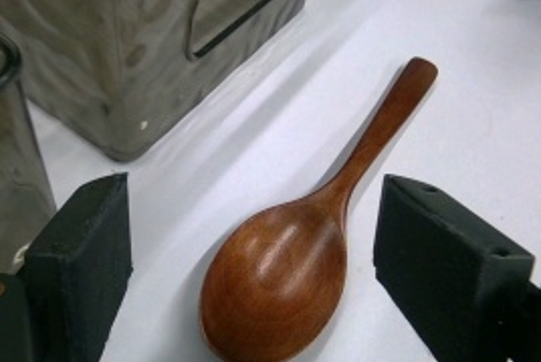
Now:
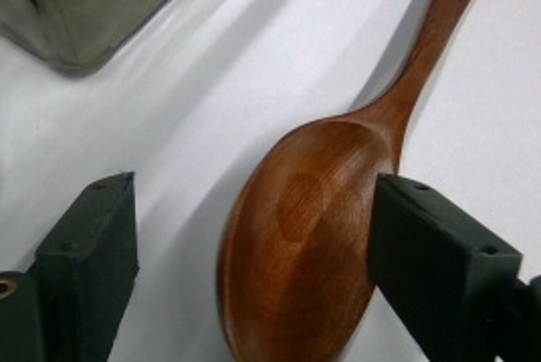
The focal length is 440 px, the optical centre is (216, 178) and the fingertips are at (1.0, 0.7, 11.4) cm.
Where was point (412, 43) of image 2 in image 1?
[355, 147]
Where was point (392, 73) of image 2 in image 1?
[338, 169]
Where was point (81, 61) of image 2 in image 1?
[128, 150]
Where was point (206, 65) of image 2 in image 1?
[218, 158]
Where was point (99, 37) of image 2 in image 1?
[143, 132]
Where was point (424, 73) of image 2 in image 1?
[361, 168]
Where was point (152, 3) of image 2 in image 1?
[181, 109]
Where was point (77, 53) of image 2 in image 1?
[127, 144]
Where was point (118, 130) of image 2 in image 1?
[151, 201]
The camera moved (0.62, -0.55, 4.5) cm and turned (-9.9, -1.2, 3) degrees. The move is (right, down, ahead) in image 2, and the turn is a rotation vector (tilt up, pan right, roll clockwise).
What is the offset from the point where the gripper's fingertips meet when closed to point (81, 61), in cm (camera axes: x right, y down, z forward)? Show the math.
Same point in image 1: (128, 150)
Lens distortion: small
With the camera's turn undone = (128, 150) rotated by (9.9, 1.2, -3) degrees = (132, 77)
Disparity in x = 132 - 81 = 51 px
Pixels from centre = 132 - 216 = -84 px
Depth = (focal length × move right - pixels from centre × move ahead) / disparity = (440 × 0.62 - (-84) × 4.5) / 51 = (272.8 - (-378)) / 51 = 650.8 / 51 = 12.8 cm
Right of the camera = (x - centre x) × depth / focal length = (81 - 216) × 12.8 / 440 = -3.9 cm
Down from the camera = (y - centre y) × depth / focal length = (61 - 178) × 12.8 / 440 = -3.4 cm
From the fingertips = (right, down, depth) - fingertips = (-3.9, -3.4, 12.8) - (1.0, 0.7, 11.4) = (-4.9, -4.1, 1.4) cm
If I closed now, would that point be between the fingertips? no
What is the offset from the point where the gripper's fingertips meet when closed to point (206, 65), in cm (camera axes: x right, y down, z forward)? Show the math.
Same point in image 1: (218, 158)
Lens distortion: small
With the camera's turn undone = (218, 158) rotated by (9.9, 1.2, -3) degrees = (224, 80)
Disparity in x = 224 - 206 = 18 px
Pixels from centre = 224 - 216 = 8 px
Depth = (focal length × move right - pixels from centre × move ahead) / disparity = (440 × 0.62 - 8 × 4.5) / 18 = (272.8 - 36) / 18 = 236.8 / 18 = 13.2 cm
Right of the camera = (x - centre x) × depth / focal length = (206 - 216) × 13.2 / 440 = -0.3 cm
Down from the camera = (y - centre y) × depth / focal length = (65 - 178) × 13.2 / 440 = -3.4 cm
From the fingertips = (right, down, depth) - fingertips = (-0.3, -3.4, 13.2) - (1.0, 0.7, 11.4) = (-1.3, -4.1, 1.8) cm
If I closed now, would that point be between the fingertips? no
